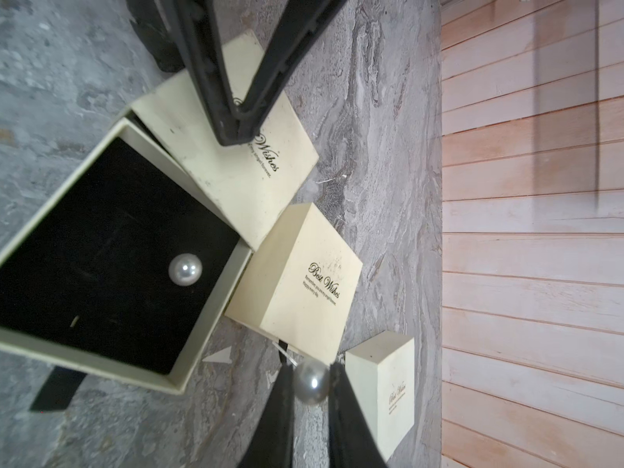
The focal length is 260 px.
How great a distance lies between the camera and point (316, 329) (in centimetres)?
17.4

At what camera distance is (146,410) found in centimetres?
13.0

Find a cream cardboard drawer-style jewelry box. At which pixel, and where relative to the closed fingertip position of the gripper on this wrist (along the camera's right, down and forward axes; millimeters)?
[234, 170], offset (-40, -79, 34)

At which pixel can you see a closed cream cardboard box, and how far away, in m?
(298, 280), 0.161 m

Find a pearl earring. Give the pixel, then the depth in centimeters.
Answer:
(311, 387), 8.9 centimeters

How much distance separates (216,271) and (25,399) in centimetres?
8.0

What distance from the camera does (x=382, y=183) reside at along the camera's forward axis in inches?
12.84

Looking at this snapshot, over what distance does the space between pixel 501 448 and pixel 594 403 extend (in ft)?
0.554

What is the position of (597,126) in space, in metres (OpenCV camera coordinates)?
(0.460, -0.161, 0.417)

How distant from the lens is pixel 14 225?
0.098 m

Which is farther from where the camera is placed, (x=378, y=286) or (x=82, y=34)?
(x=378, y=286)

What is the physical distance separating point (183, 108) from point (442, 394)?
2.130 ft

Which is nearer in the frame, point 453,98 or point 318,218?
point 318,218

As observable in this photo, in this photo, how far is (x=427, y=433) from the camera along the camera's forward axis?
17.28 inches

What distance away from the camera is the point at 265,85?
0.087m

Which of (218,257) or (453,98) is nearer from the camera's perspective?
(218,257)

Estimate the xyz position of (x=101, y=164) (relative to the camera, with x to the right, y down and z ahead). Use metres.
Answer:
(-0.082, -0.025, 0.102)

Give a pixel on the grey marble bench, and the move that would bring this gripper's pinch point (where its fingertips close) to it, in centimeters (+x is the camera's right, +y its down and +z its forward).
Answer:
(380, 122), offset (8.3, -18.0, 22.8)

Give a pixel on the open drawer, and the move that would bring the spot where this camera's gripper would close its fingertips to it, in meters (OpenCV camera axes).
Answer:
[213, 308], offset (-0.050, -0.015, 0.036)

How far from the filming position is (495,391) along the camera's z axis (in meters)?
0.488

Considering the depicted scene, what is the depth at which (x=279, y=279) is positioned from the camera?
0.489 feet

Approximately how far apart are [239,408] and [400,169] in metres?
0.328
